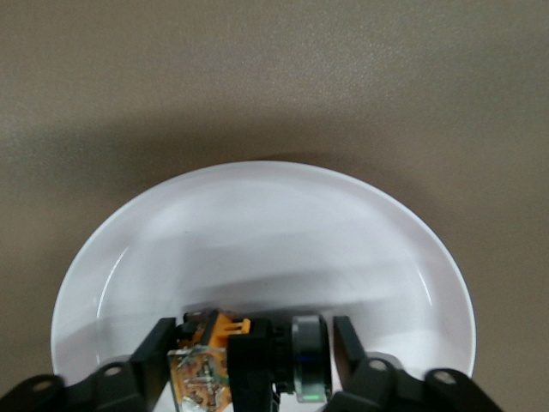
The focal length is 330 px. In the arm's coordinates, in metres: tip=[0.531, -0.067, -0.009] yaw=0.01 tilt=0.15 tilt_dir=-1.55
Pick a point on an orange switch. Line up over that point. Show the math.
Orange switch: pixel (224, 353)
Spot straight below the gripper: (254, 328)
Gap right in the image ≈ -0.011 m
Gap up in the image ≈ 0.006 m (measured in the arm's xy plane; from this camera angle, the point appears below the landing spot)
Image right, in the arm's axes = (cos(yaw), sin(yaw)) = (cos(0.01), sin(0.01)) = (1.000, 0.010)
Image up, in the arm's axes = (-sin(yaw), cos(yaw)) = (-0.010, 1.000)
Move = gap right × image right + gap up × image up = -0.011 × (1.000, 0.010) + 0.006 × (-0.010, 1.000) = (-0.011, 0.006) m
Goal = tip + move = (0.531, -0.067) + (-0.011, 0.006) = (0.520, -0.061) m
Length of the move = √((-0.011)² + 0.006²) = 0.013 m
Already lined up (within 0.02 m)? 0.013 < 0.02, so yes
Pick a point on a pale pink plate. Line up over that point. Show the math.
Pale pink plate: pixel (258, 231)
Spot straight below the gripper: (254, 328)
Gap right in the image ≈ 0.004 m
Gap up in the image ≈ 0.052 m
Image right, in the arm's axes = (cos(yaw), sin(yaw)) = (cos(0.01), sin(0.01)) = (1.000, 0.010)
Image up, in the arm's axes = (-sin(yaw), cos(yaw)) = (-0.010, 1.000)
Move = gap right × image right + gap up × image up = 0.004 × (1.000, 0.010) + 0.052 × (-0.010, 1.000) = (0.003, 0.052) m
Goal = tip + move = (0.531, -0.067) + (0.003, 0.052) = (0.534, -0.015) m
Length of the move = √(0.003² + 0.052²) = 0.052 m
Already lined up (within 0.02 m)? 0.052 ≥ 0.02, so no
